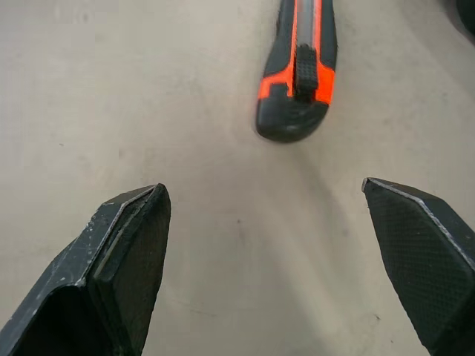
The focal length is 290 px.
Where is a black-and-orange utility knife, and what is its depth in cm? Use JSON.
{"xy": [295, 92], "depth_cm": 14.2}
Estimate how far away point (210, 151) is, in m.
0.134
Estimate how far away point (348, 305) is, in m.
0.115
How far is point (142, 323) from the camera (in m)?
0.071
